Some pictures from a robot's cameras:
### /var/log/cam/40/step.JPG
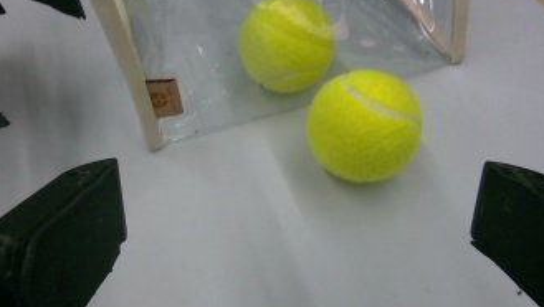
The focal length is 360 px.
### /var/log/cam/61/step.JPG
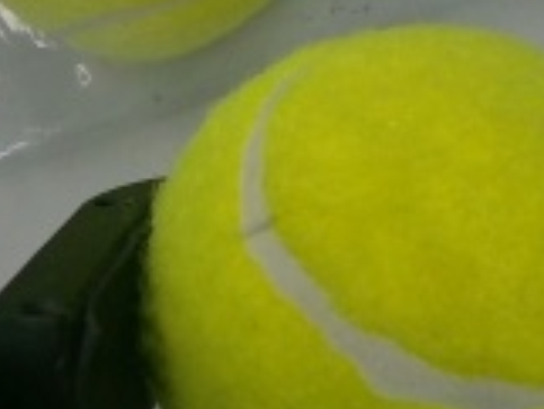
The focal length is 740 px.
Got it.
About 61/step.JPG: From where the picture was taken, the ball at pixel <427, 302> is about 64 millimeters away.
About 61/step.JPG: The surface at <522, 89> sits 74 millimeters from the camera.
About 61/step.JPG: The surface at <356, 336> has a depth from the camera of 65 millimeters.
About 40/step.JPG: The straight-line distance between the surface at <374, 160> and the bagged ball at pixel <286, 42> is 91 millimeters.
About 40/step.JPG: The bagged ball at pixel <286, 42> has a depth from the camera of 222 millimeters.
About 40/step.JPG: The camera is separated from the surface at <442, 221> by 219 millimeters.
